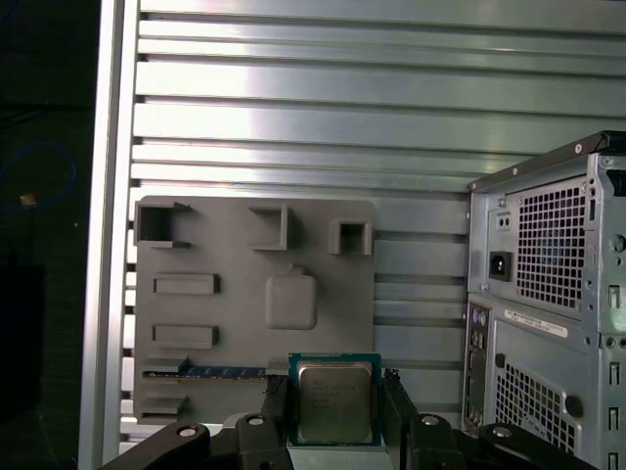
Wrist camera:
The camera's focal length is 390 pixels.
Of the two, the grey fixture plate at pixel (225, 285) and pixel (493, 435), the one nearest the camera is pixel (493, 435).
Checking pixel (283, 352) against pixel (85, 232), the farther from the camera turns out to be pixel (85, 232).
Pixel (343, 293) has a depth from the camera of 36 centimeters.
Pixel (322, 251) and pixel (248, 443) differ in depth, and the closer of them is pixel (248, 443).
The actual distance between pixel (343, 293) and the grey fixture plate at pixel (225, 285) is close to 11 centimeters.
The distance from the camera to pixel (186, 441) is 9 centimeters.
